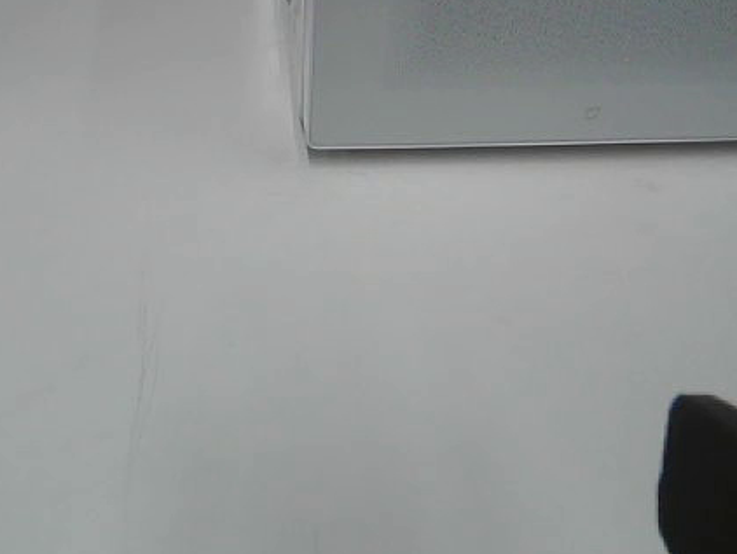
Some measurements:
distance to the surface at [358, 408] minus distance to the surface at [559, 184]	-4.8 inches
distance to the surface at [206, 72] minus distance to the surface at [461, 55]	4.2 inches
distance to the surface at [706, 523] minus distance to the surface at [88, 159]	-16.8 inches
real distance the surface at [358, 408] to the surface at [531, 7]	9.5 inches
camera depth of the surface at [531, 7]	19.1 inches
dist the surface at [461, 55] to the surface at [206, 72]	7.9 inches
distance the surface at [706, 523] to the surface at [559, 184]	18.0 inches
